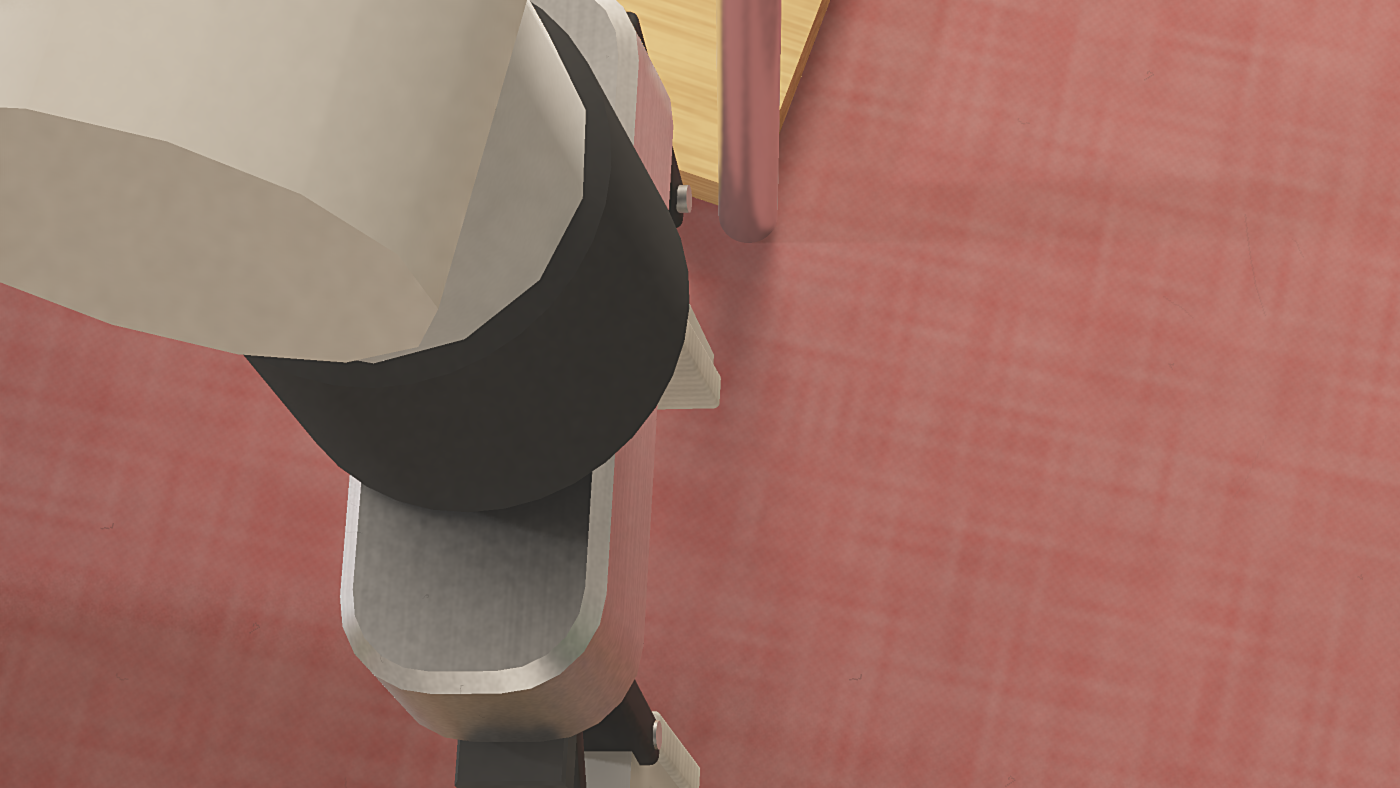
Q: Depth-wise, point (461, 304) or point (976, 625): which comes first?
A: Point (461, 304)
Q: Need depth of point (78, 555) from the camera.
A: 47.1 in
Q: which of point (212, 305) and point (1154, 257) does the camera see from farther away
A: Point (1154, 257)
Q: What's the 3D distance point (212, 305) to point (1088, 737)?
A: 24.8 in
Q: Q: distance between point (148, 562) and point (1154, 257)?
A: 10.3 in
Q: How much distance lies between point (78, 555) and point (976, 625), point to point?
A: 8.7 in
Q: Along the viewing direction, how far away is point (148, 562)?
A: 47.0 in
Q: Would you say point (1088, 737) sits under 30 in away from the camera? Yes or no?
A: No
